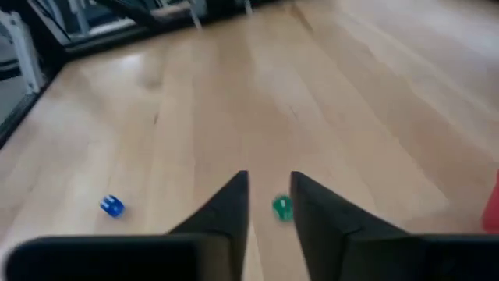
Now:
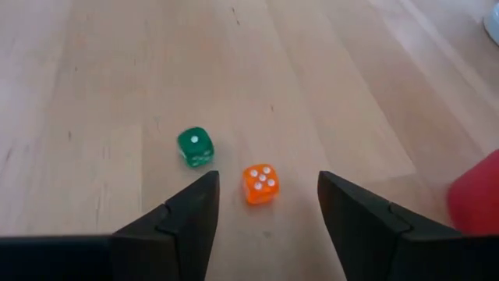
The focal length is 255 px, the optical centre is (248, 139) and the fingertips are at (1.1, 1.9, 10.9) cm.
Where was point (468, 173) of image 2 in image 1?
[492, 195]
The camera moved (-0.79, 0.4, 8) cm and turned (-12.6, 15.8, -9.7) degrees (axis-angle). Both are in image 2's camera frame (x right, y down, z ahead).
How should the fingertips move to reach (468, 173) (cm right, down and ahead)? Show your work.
Match in image 1: (492, 195)
Lens distortion: small
With the camera's turn undone = (492, 195) rotated by (12.6, -15.8, 9.7) degrees = (373, 160)
Parallax in x = 373 - 468 = -95 px
Pixels from centre = 373 - 248 = 125 px
Depth = (focal length × move right - pixels from centre × move ahead) / parallax = (255 × (-0.79) - 125 × 8) / (-95) = (-201.45 - 1000) / (-95) = -1201.45 / (-95) = 12.6 cm
Right of the camera = (x - centre x) × depth / focal length = (468 - 248) × 12.6 / 255 = 10.9 cm
Down from the camera = (y - centre y) × depth / focal length = (173 - 139) × 12.6 / 255 = 1.7 cm
Offset = (right, down, depth) - fingertips = (10.9, 1.7, 12.6) - (1.1, 1.9, 10.9) = (9.8, -0.2, 1.7) cm
Between the fingers? no
